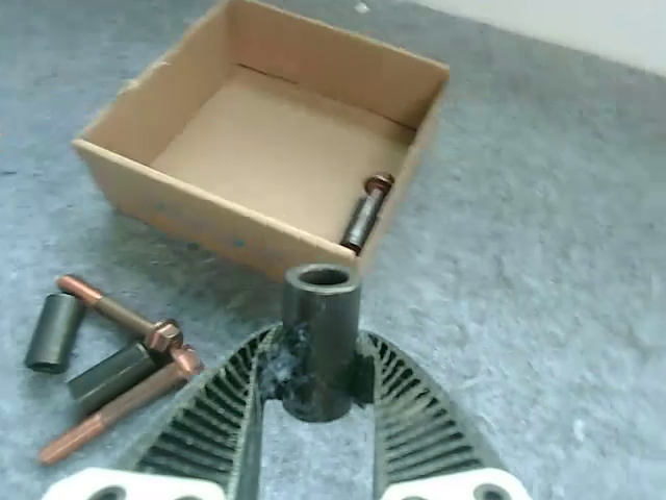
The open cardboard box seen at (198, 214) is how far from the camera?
Maybe 0.230m.
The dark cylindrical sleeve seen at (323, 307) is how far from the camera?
Maybe 0.103m.
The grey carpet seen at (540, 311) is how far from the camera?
Maybe 0.256m.
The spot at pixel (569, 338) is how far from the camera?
Maybe 0.249m.
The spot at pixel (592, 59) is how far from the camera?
Maybe 0.383m.
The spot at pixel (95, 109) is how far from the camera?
Maybe 0.316m.
